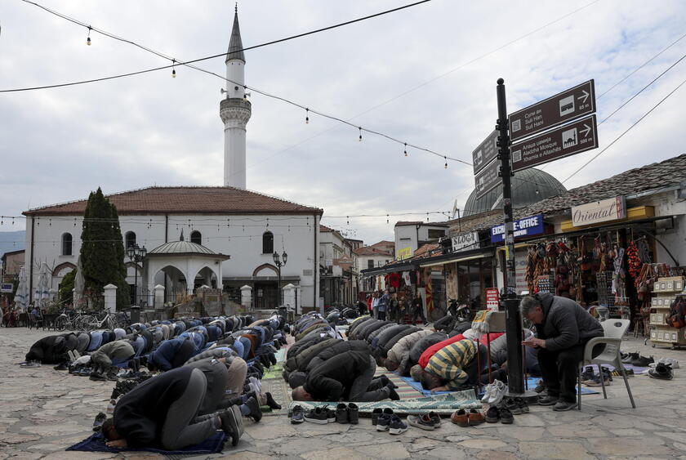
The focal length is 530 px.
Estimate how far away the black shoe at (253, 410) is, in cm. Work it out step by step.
Opposite edges: (250, 396), (257, 422)
Physical size across the line of sight ≈ 26.2 cm
Apparent size = √((257 - 250)² + (422 - 396)²) = 27 px
Depth = focal length × physical size / apparent size = 530 × 26.2 / 27 = 514.3 cm
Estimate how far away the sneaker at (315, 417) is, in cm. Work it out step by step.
Opposite edges: (304, 415), (328, 415)
Physical size across the line of sight ≈ 23.3 cm
Apparent size = 328 - 304 = 24 px
Depth = focal length × physical size / apparent size = 530 × 23.3 / 24 = 514.5 cm
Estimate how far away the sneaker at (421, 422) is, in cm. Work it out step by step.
Opposite edges: (408, 423), (433, 421)
Physical size across the line of sight ≈ 23.3 cm
Apparent size = √((433 - 408)² + (423 - 421)²) = 25 px
Depth = focal length × physical size / apparent size = 530 × 23.3 / 25 = 494.0 cm
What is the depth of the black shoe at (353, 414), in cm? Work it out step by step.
Opposite edges: (352, 402), (353, 424)
Physical size across the line of sight ≈ 21.5 cm
Apparent size = √((353 - 352)² + (424 - 402)²) = 22 px
Depth = focal length × physical size / apparent size = 530 × 21.5 / 22 = 518.0 cm
